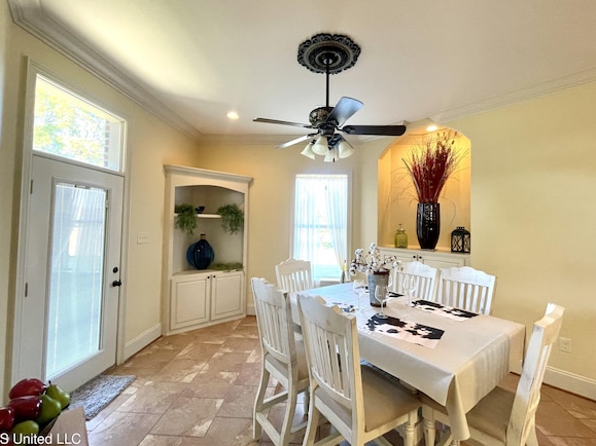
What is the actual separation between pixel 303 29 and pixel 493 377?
2.38m

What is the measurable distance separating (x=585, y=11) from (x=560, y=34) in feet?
0.69

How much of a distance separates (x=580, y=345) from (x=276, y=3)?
11.9 feet

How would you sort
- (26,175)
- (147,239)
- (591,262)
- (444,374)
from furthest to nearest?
1. (147,239)
2. (591,262)
3. (26,175)
4. (444,374)

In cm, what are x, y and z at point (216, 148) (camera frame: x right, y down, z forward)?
(-128, -120, 440)

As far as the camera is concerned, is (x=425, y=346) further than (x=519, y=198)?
No

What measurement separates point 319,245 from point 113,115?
2955 mm

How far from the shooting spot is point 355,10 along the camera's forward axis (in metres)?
1.67

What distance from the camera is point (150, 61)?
235 centimetres

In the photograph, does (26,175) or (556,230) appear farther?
(556,230)

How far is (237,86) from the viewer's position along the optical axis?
2732mm

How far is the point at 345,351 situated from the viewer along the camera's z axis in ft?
4.26

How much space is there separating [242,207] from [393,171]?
2.40 metres

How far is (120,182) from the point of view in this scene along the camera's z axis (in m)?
2.81

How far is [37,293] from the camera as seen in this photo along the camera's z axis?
2.07m

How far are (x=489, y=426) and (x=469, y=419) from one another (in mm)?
81

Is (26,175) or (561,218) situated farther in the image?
(561,218)

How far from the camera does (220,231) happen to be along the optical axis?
4413 mm

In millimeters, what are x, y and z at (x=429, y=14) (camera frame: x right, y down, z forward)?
(843, -1330, 1675)

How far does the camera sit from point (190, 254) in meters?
4.08

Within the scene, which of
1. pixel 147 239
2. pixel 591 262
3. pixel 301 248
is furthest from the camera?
pixel 301 248

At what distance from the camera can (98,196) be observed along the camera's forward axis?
8.45 ft

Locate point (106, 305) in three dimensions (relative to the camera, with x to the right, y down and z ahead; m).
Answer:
(-1.80, 0.78, 2.70)
